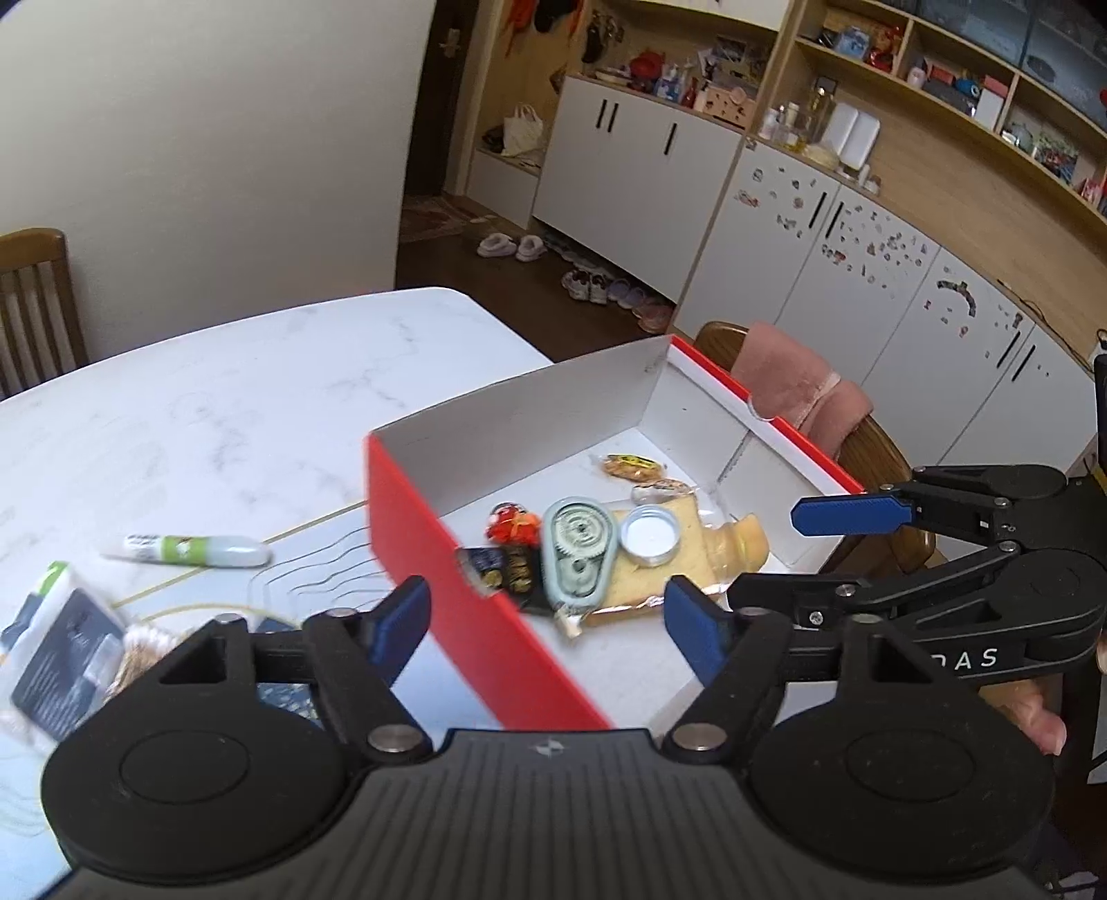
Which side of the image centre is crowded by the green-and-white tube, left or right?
left
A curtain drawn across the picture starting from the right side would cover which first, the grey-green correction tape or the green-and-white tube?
the grey-green correction tape
